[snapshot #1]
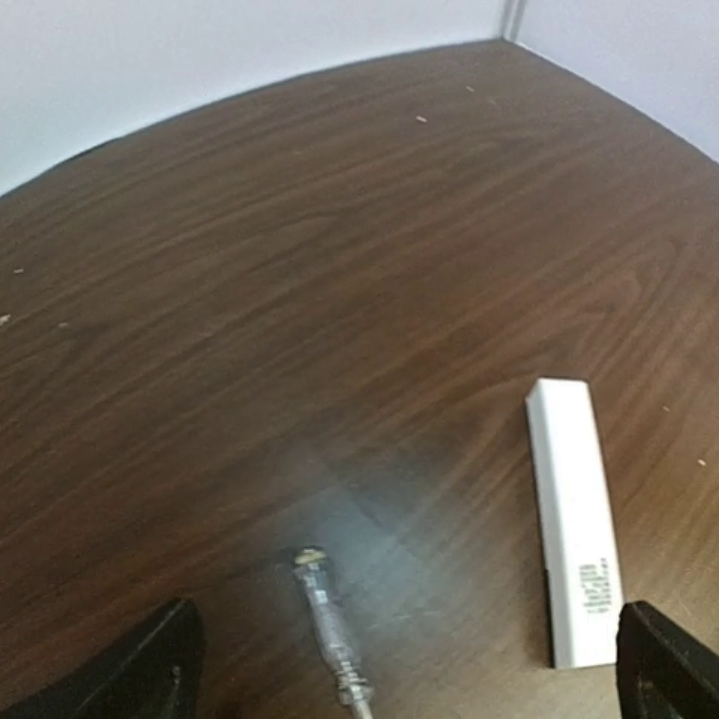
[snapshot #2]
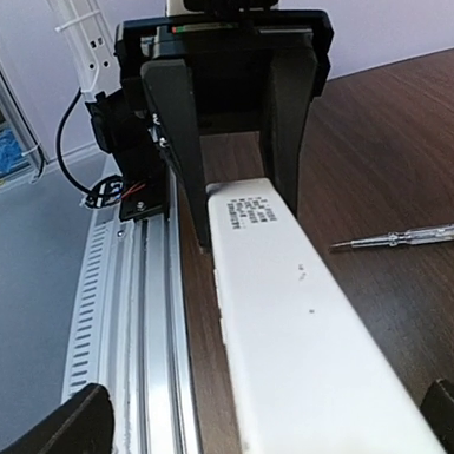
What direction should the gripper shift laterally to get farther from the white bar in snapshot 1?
left
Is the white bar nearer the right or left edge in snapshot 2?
right
